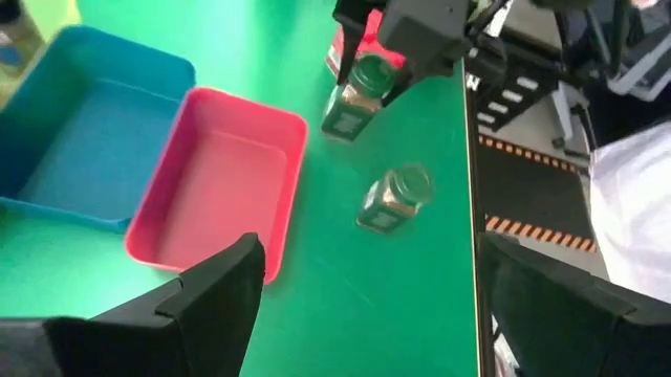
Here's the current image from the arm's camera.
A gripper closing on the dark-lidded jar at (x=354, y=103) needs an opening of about 4.0 centimeters.
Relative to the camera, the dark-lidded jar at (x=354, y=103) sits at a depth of 32.1 centimeters.
